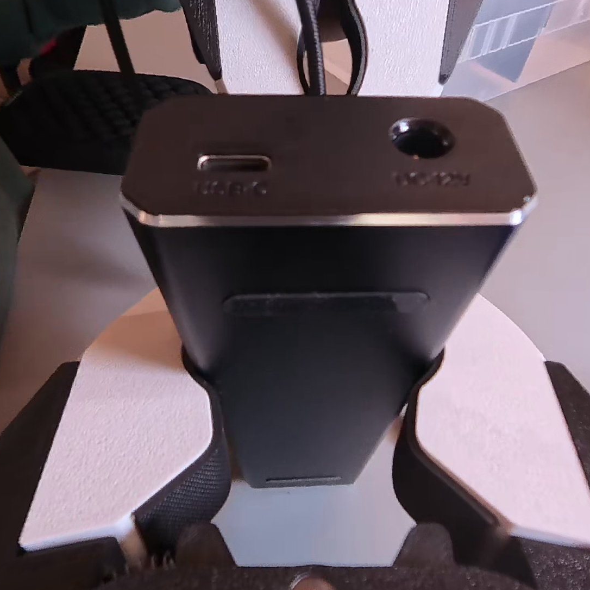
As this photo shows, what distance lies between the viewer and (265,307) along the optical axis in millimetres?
64

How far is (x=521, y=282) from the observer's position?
0.882 feet

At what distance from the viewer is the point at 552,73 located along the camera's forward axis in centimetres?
43.5

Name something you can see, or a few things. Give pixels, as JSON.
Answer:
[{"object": "clear plastic tub", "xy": [571, 1]}]

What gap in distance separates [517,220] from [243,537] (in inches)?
7.14

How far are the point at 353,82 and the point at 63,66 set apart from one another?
61.3cm

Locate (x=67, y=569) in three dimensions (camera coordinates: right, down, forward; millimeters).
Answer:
(-29, 35, 58)

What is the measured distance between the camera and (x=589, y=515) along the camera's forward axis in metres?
0.061

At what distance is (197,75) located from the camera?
442 mm

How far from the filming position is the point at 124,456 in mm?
72

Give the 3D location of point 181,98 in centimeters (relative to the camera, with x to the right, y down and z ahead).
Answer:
(-1.5, -2.7, 6.0)

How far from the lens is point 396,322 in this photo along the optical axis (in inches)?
2.74

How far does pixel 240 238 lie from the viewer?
52 millimetres
